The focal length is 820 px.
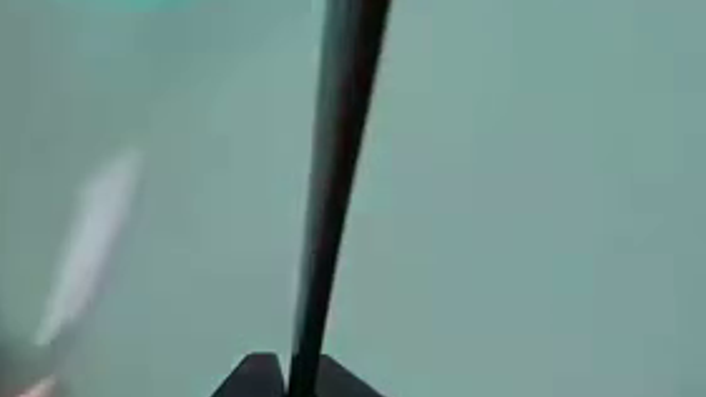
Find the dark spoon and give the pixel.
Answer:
(345, 89)

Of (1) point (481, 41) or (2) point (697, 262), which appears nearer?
(2) point (697, 262)

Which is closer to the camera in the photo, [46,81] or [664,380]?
[664,380]

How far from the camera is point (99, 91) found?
418 millimetres

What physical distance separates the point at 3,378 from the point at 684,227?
1.017ft

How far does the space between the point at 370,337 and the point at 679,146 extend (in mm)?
127

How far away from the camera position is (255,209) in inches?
14.16

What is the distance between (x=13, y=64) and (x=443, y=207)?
0.27 m

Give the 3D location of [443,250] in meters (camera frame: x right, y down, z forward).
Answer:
(0.033, 0.020, 0.321)

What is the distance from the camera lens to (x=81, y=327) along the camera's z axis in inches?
14.90

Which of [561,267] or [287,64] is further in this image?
[287,64]

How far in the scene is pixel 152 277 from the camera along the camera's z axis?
371mm

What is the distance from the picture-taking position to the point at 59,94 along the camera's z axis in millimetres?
429

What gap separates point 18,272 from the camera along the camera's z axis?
40.4 cm

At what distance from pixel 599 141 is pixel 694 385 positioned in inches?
3.54

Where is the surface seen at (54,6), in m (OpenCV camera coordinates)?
(-0.168, -0.109, 0.451)

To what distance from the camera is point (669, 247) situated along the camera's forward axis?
0.29m

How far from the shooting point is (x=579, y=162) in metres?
0.31
